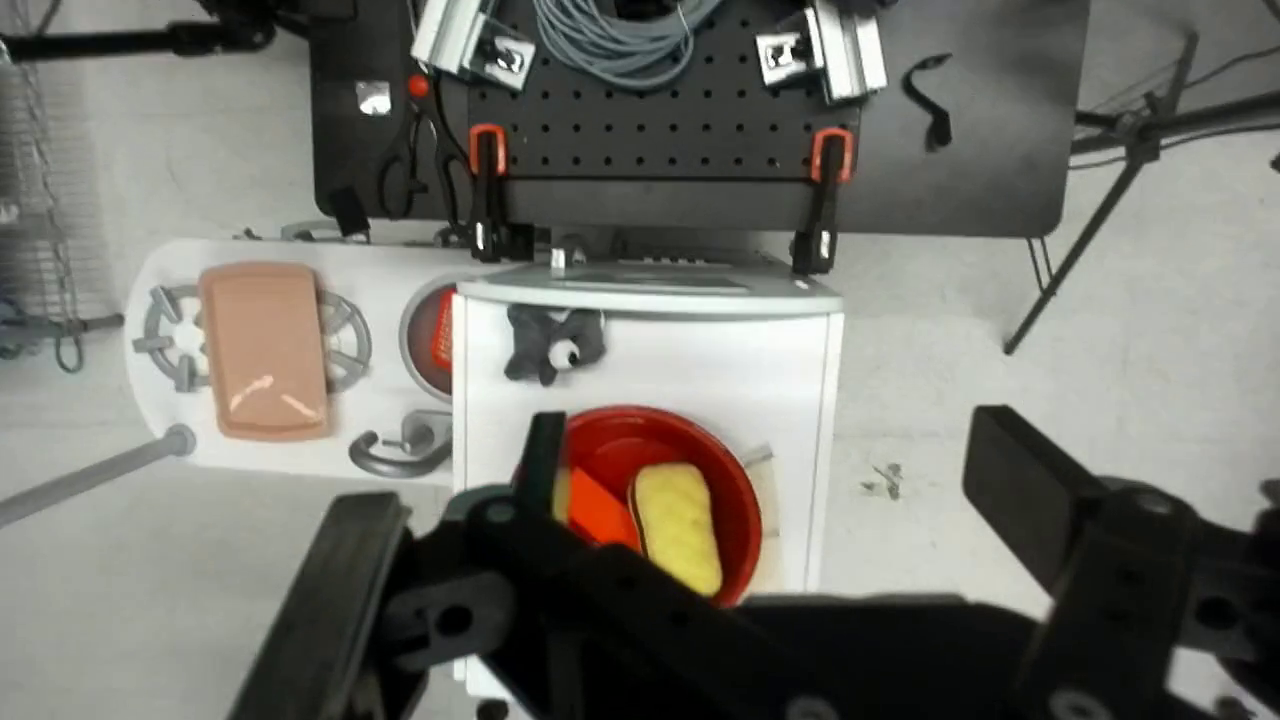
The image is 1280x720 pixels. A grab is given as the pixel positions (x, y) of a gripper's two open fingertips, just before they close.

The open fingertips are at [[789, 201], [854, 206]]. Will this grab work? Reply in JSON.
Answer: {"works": true}

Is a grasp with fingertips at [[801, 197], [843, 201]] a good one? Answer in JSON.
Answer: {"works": true}

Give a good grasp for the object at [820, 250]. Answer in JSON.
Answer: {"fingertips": [[798, 198], [845, 200]]}

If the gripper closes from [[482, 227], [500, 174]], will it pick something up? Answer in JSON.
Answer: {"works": false, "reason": "too_narrow"}

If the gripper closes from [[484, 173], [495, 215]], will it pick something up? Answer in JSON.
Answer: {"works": false, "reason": "too_narrow"}

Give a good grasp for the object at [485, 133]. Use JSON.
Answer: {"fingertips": [[469, 193], [510, 195]]}

